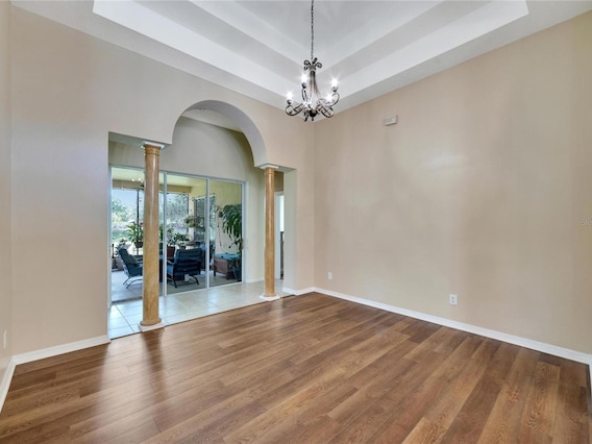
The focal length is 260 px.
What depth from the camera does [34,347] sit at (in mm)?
2592

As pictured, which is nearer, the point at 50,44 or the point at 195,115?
the point at 50,44

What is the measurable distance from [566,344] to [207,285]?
5.58m

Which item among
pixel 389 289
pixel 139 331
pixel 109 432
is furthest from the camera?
pixel 389 289

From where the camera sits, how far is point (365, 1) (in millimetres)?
3245

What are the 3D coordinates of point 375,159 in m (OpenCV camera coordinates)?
(1.34, -1.05, 4.52)

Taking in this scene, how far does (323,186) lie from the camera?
5376 mm

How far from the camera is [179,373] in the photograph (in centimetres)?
243

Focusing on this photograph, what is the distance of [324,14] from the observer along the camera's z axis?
343cm

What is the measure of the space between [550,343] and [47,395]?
4903 mm

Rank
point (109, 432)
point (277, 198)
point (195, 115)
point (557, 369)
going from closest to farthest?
point (109, 432)
point (557, 369)
point (195, 115)
point (277, 198)

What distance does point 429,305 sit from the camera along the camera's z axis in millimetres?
3887

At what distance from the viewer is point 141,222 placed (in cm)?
498

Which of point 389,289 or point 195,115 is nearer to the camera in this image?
point 389,289

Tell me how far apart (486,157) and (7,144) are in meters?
5.24

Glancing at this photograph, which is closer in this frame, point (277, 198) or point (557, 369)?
point (557, 369)

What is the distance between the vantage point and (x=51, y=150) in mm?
2693

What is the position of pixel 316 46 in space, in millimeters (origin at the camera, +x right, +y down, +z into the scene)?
(305, -2733, 4086)

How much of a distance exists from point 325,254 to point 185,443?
398 centimetres

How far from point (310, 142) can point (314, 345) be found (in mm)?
3965

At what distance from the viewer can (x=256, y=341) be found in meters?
3.15

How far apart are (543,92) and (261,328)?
4372 mm

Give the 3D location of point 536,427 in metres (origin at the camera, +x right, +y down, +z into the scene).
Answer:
(1.68, 1.44, 1.91)
